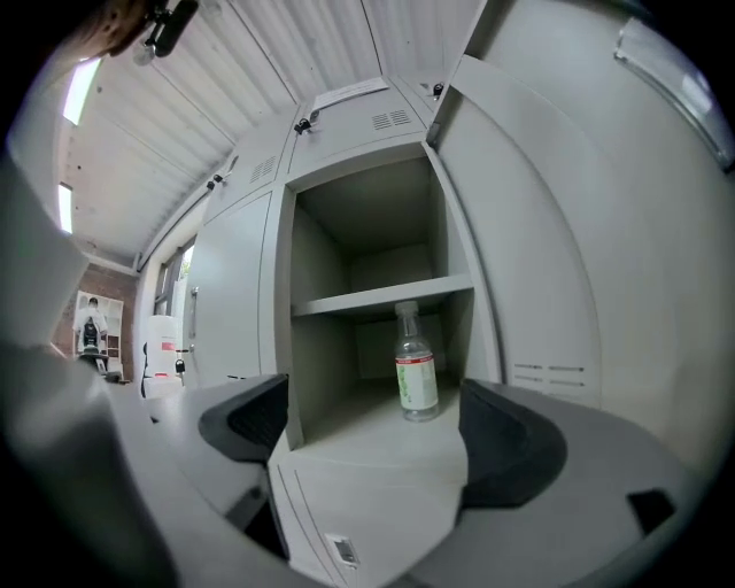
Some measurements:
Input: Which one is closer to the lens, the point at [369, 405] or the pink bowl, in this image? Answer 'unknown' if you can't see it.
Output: unknown
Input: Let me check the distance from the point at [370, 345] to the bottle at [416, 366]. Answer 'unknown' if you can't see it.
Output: 0.338m.
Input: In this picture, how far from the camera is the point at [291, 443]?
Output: 0.174m.
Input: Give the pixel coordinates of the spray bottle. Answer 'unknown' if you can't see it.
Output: unknown
